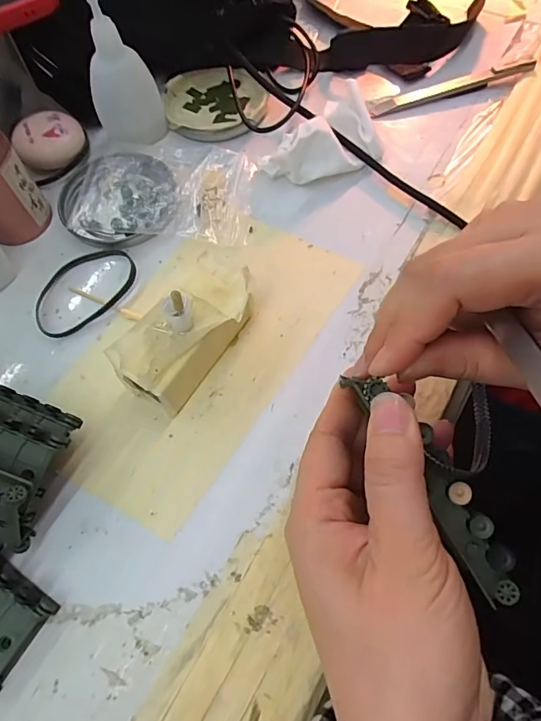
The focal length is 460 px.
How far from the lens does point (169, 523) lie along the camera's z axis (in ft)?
0.746

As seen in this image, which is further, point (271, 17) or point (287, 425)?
point (271, 17)

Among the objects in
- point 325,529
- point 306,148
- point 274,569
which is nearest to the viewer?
point 325,529

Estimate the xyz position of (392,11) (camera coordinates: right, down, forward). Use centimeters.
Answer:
(10.9, -31.3, 41.1)

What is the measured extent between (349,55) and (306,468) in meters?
0.333

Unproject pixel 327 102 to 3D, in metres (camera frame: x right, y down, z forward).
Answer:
(0.044, -0.200, 0.356)

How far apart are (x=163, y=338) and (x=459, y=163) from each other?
0.238 metres

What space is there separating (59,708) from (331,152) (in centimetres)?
33.7

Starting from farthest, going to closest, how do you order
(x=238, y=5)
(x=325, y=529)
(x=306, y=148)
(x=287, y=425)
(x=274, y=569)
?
1. (x=238, y=5)
2. (x=306, y=148)
3. (x=287, y=425)
4. (x=274, y=569)
5. (x=325, y=529)

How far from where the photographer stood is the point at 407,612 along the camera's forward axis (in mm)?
139

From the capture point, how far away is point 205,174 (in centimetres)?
30.8

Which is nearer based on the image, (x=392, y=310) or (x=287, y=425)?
(x=392, y=310)

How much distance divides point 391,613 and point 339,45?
1.272ft

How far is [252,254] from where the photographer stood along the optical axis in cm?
29.5

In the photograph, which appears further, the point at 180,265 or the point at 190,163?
the point at 190,163

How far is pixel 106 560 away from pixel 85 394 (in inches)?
3.54

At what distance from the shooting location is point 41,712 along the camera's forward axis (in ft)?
0.649

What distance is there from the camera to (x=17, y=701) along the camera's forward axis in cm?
20.0

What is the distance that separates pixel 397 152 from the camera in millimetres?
325

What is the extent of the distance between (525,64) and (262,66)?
0.199 metres

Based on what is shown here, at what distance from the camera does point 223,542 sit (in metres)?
0.223

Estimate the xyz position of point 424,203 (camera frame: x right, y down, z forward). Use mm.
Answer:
(101, -102, 299)

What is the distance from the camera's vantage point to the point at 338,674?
0.148m
